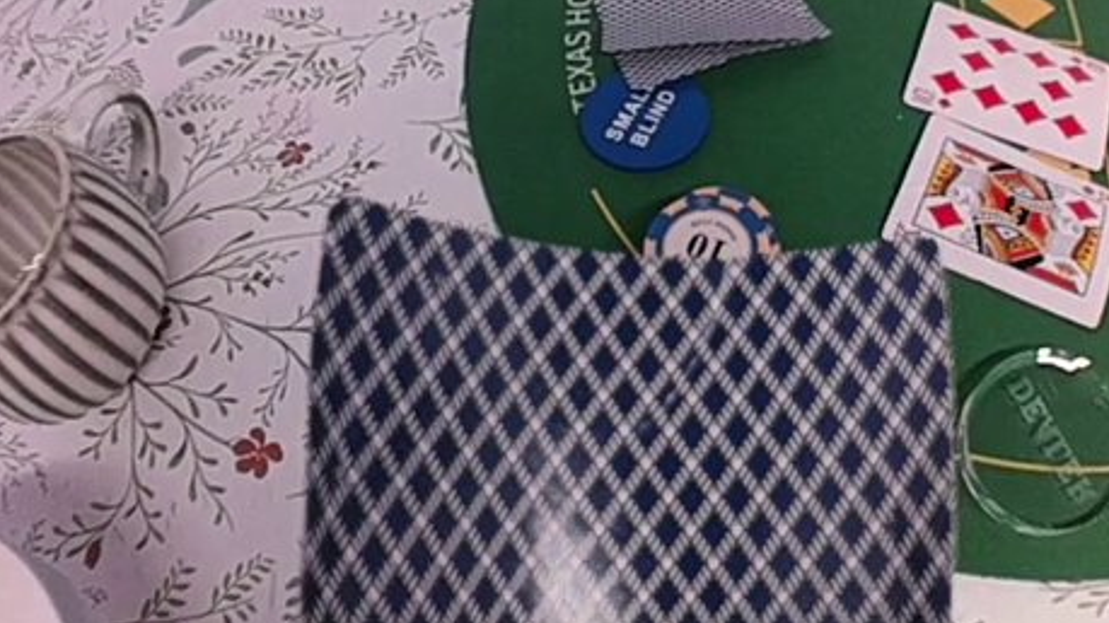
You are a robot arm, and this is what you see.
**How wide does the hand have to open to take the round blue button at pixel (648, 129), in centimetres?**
4.8

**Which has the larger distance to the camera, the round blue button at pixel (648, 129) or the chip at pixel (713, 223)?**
round blue button

